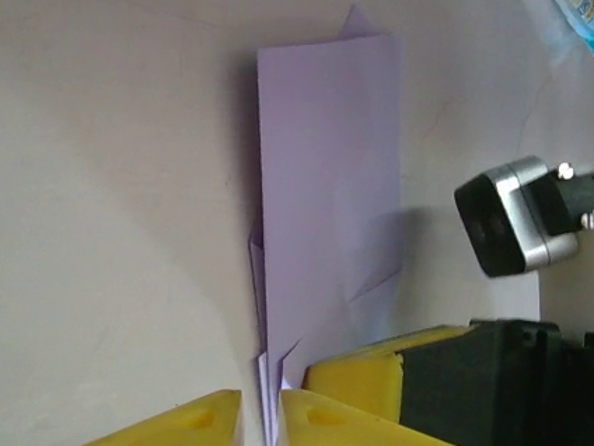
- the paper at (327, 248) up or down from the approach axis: Down.
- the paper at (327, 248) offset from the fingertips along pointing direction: 11.3 cm.
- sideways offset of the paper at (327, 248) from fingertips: Right 2.6 cm.
